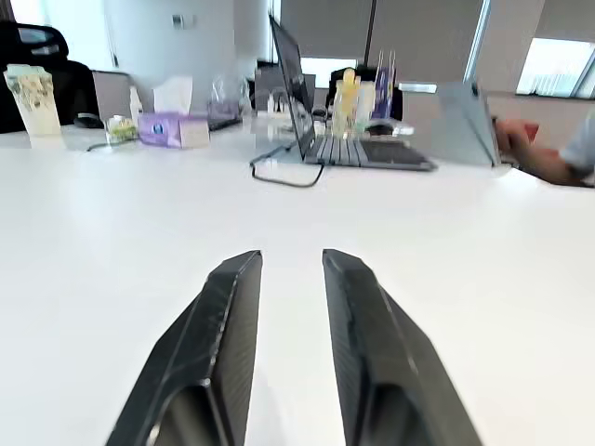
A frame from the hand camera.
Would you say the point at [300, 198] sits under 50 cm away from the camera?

Yes.

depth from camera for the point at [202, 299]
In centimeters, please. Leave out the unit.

6.7

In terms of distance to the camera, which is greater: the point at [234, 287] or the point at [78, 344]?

point at [78, 344]

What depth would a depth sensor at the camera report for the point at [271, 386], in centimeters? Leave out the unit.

14.6

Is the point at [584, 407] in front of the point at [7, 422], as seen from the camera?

No.

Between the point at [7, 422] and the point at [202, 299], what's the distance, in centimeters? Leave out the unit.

13.7

